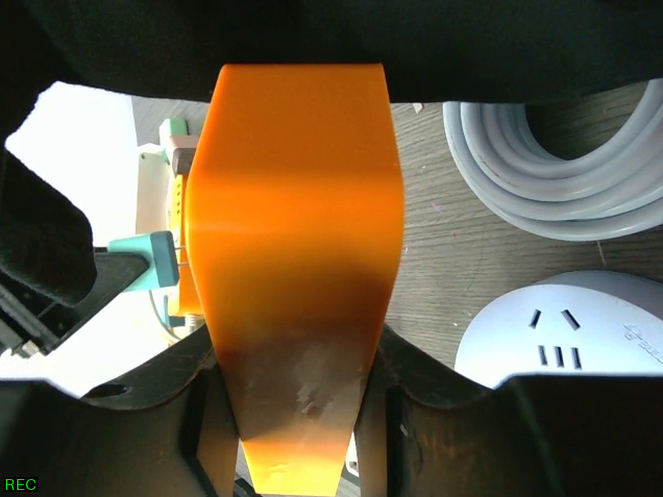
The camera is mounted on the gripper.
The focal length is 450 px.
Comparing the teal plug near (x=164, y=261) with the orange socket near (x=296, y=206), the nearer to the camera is the orange socket.
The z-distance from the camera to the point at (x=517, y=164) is 0.163 m.
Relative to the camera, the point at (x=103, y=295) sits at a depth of 0.311 m.
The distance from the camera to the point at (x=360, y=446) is 0.120 m.
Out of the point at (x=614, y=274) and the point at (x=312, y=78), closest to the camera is the point at (x=312, y=78).
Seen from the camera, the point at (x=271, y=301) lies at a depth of 0.077 m.
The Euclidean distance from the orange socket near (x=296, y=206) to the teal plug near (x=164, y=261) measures 0.282 m.
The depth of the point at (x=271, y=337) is 0.085 m.
